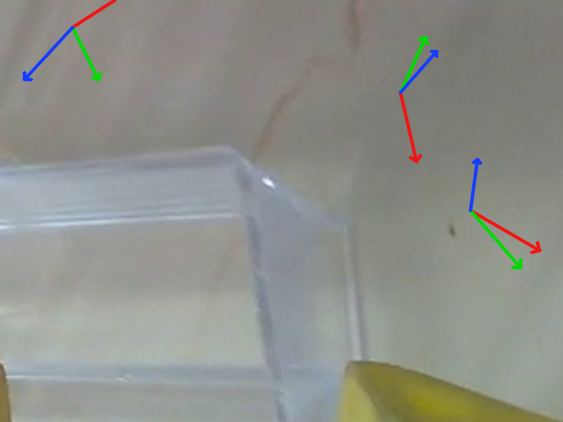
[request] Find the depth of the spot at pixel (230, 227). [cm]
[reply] 17.9 cm
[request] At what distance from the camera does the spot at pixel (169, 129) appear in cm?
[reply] 17.8 cm
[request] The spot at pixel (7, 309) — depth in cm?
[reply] 19.5 cm
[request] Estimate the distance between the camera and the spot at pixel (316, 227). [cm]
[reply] 17.4 cm
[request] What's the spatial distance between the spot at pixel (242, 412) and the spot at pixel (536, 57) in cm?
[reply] 9.5 cm
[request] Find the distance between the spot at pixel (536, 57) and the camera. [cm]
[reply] 15.9 cm
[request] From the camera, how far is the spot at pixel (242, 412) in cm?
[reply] 18.5 cm
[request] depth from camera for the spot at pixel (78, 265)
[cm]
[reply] 18.8 cm
